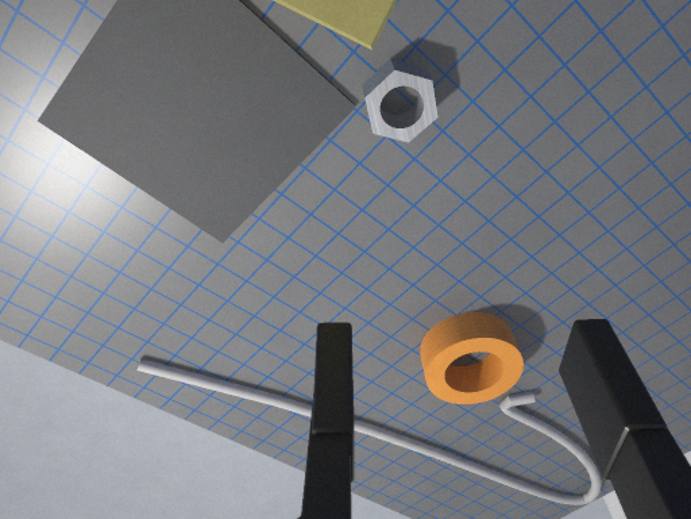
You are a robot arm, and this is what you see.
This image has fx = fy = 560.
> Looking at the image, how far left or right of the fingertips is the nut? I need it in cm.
It's 0.2 cm left.
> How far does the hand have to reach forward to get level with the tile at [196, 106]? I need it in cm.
11.4 cm more.
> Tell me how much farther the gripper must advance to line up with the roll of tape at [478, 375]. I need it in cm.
Around 11.6 cm to go.
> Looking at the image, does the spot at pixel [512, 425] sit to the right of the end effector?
Yes
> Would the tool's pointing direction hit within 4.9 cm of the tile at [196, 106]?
No
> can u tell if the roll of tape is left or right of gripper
Right, no doubt.
